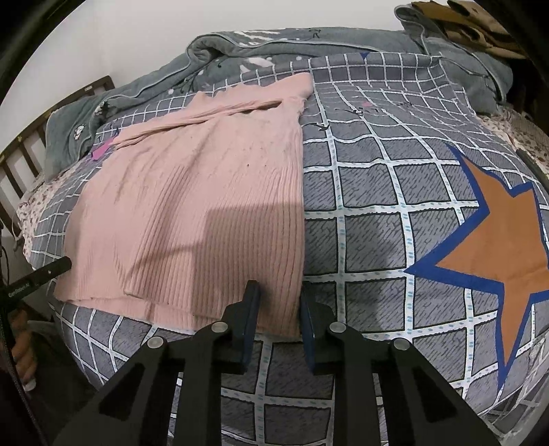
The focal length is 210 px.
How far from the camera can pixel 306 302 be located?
3.68 inches

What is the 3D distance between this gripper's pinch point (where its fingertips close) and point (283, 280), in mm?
29

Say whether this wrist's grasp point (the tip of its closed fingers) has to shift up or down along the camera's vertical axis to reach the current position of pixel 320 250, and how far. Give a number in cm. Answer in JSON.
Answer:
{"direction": "up", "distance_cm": 2.7}

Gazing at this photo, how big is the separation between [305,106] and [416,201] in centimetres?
21.0

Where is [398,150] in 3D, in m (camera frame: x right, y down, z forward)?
(0.095, -0.066, 0.138)

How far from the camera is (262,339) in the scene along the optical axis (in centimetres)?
11.0

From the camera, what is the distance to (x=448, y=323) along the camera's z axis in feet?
0.28

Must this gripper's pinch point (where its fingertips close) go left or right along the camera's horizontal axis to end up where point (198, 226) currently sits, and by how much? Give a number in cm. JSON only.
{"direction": "left", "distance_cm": 5.1}

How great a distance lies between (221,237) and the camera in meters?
0.12

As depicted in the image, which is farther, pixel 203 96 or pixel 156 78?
pixel 156 78

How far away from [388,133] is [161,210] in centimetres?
19.8

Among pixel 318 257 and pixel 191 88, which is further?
pixel 191 88

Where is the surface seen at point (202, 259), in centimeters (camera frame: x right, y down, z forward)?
(-4.4, 1.5, 11.7)

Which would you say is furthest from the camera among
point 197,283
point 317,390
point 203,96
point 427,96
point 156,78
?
point 156,78

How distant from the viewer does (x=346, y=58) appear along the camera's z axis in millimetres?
327

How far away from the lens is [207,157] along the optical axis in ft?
0.55

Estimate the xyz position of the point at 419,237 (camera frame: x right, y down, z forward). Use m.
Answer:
(0.083, 0.002, 0.105)

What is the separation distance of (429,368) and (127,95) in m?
0.85

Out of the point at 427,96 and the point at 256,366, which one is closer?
the point at 256,366

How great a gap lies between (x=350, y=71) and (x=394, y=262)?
1.509 ft

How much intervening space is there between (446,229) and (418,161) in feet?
0.19

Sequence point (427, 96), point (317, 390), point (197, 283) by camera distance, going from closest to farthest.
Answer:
1. point (317, 390)
2. point (197, 283)
3. point (427, 96)

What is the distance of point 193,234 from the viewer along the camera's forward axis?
123mm

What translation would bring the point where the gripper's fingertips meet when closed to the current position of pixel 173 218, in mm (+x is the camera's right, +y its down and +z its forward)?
(-72, -47, 2)

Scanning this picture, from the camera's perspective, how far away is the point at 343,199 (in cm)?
12.6

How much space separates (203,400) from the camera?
41 millimetres

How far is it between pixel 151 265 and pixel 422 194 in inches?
7.20
